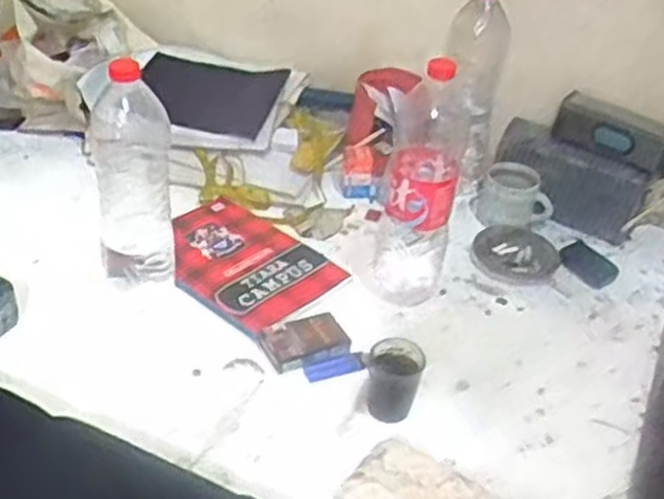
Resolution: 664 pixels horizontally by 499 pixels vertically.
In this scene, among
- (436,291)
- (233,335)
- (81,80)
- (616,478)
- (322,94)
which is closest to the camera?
(616,478)

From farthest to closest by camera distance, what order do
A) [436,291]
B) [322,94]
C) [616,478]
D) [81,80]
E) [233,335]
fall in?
[322,94], [81,80], [436,291], [233,335], [616,478]

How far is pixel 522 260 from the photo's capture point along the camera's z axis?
123.0 centimetres

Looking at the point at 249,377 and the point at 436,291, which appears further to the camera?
the point at 436,291

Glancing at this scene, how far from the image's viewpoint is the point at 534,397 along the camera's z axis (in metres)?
1.014

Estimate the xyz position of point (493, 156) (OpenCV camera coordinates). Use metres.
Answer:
(0.259, -0.149, 1.380)

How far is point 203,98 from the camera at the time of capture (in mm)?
1492

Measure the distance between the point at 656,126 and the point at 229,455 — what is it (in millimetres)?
788

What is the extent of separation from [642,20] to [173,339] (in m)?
0.792

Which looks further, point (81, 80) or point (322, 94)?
point (322, 94)

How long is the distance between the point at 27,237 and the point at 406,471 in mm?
644

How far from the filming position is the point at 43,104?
1359mm

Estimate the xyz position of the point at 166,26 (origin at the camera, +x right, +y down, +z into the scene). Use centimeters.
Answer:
(-30.1, -40.7, 155.2)

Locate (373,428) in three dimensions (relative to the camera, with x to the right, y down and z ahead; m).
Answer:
(0.046, 0.198, 0.939)

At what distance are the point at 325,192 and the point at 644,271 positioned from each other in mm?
492

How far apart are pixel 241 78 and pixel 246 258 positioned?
1.616ft

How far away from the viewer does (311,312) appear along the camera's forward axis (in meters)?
1.079

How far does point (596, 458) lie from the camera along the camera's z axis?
3.106ft

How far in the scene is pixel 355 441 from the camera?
926 mm

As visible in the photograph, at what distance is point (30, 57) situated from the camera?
4.252ft

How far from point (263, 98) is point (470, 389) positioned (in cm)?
73.3

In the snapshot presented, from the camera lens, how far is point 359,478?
0.810m

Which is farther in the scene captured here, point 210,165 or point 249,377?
point 210,165
